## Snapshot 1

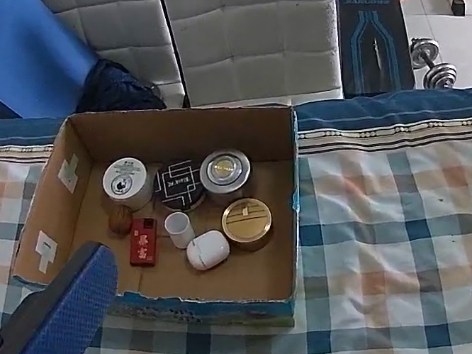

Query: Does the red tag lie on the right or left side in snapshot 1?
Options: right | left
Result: left
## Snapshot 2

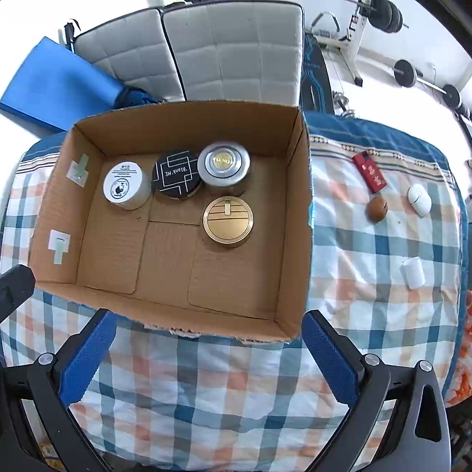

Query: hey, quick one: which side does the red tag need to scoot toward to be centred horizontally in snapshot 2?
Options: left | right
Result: left
